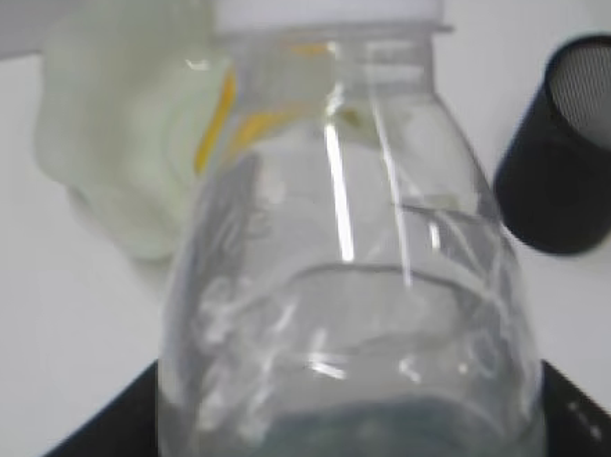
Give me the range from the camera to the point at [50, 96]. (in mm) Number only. 388
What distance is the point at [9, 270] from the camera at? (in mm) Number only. 389
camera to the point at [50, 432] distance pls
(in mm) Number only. 346
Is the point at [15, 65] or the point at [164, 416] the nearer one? point at [164, 416]
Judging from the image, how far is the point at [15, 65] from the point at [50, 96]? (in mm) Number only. 93
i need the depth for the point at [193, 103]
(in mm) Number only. 447
